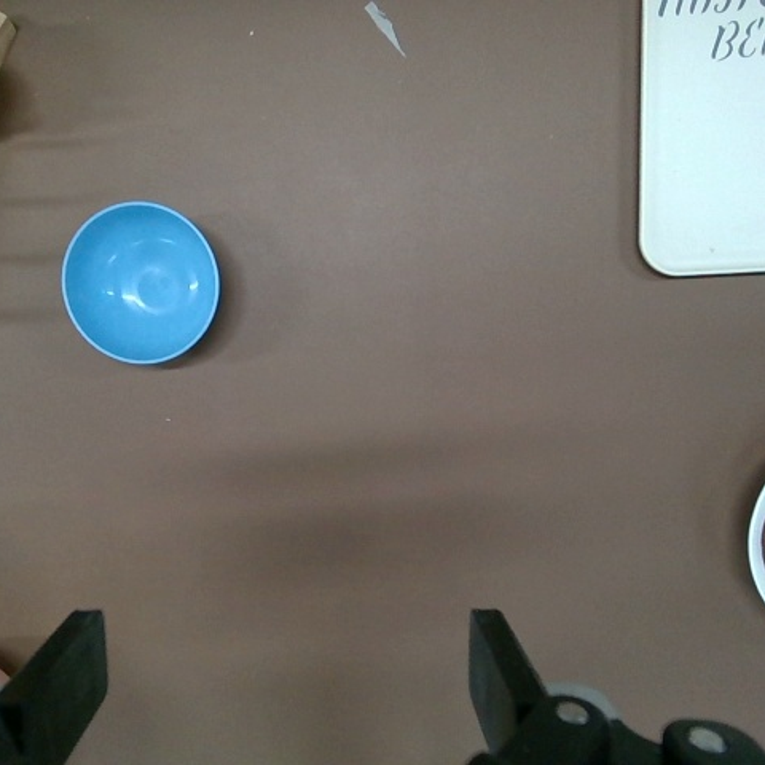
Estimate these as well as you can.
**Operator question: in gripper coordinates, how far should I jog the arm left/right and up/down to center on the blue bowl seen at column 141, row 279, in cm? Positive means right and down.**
(-15.9, -12.6)

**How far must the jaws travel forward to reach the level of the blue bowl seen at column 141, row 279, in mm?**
401

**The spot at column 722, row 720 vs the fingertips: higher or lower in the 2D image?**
lower

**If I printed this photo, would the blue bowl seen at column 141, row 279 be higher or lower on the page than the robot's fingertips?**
higher

